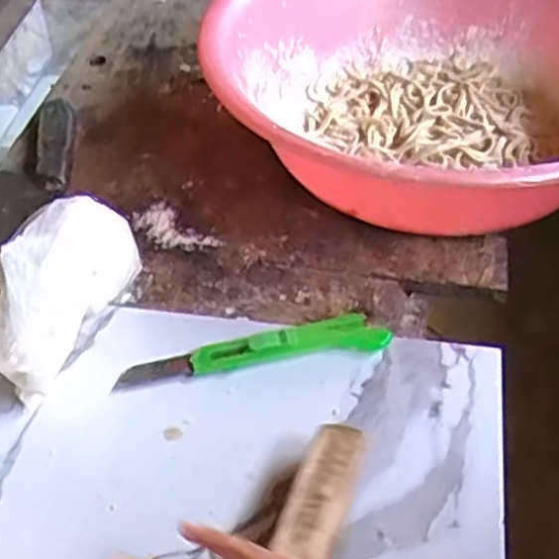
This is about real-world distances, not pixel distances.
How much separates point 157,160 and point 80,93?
148 mm

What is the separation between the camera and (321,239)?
25.49 inches

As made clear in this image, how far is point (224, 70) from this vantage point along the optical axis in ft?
2.07

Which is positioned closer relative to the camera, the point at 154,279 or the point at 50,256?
the point at 50,256

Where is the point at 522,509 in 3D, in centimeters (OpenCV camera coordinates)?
(59.6, 56.3, 179.2)

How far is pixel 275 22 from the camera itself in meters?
0.74

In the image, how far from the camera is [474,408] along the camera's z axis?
50.9 centimetres

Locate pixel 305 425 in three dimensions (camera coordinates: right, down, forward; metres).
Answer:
(0.018, 0.101, 0.516)

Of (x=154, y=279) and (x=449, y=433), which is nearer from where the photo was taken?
(x=449, y=433)

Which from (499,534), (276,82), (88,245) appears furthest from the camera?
(276,82)

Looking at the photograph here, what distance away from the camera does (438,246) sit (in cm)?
63.4

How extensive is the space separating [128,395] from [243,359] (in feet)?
0.27

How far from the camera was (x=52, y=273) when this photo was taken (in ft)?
1.69

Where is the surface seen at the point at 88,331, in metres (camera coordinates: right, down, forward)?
(-0.139, 0.039, 0.566)

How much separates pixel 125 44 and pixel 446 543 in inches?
26.23

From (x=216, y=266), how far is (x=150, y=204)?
0.318 ft

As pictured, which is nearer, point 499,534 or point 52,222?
point 499,534

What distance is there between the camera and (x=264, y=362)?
0.54 m

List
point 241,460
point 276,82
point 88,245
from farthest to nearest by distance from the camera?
point 276,82 → point 88,245 → point 241,460

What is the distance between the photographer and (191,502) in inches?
18.60

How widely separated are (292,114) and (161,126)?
0.13m

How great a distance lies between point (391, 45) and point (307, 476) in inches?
21.48

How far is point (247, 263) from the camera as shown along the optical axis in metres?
0.63
